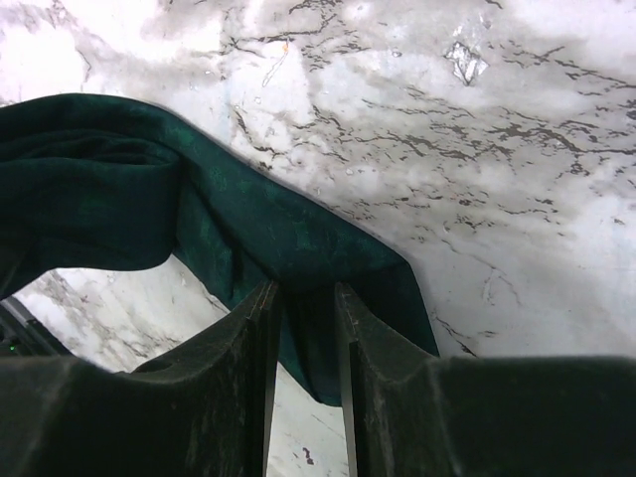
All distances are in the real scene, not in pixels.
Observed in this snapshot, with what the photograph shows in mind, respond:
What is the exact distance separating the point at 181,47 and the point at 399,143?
0.11 metres

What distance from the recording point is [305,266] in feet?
0.50

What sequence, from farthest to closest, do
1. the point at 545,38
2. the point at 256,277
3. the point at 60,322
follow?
the point at 60,322, the point at 256,277, the point at 545,38

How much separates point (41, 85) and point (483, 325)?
0.30 metres

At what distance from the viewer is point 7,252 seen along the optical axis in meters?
0.15

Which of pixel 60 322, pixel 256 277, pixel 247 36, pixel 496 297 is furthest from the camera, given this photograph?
pixel 60 322

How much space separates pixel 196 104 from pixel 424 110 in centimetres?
10.7

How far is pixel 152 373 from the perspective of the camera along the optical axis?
0.215 feet

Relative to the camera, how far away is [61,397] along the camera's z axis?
0.107ft

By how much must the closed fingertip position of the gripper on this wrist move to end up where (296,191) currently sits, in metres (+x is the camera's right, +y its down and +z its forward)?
(-0.004, -0.039, 0.005)

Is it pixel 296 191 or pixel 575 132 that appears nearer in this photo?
pixel 575 132

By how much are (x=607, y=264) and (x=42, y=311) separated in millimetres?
444

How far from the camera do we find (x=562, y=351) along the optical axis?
0.11 meters

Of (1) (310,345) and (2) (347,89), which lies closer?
(2) (347,89)

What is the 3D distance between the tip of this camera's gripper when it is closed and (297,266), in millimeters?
12

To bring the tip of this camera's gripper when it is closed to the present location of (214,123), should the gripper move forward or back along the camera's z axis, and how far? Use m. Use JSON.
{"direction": "forward", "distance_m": 0.022}

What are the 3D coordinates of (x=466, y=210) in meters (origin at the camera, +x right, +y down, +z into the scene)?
(0.044, -0.009, 0.118)

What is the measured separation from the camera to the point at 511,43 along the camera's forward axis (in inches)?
3.96

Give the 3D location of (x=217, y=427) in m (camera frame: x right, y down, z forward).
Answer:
(-0.017, 0.031, 0.064)

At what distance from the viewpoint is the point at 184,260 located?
0.20m

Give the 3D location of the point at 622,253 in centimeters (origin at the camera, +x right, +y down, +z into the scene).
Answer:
(7.7, 0.3, 9.8)

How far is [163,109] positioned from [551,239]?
17.5 cm

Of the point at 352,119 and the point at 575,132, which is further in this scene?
the point at 352,119

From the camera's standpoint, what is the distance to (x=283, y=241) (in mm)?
156

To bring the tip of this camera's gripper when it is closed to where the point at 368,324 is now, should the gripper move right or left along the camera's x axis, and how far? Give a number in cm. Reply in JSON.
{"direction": "right", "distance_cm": 1.8}

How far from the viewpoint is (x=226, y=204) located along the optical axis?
0.17 metres

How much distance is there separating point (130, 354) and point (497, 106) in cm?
28.2
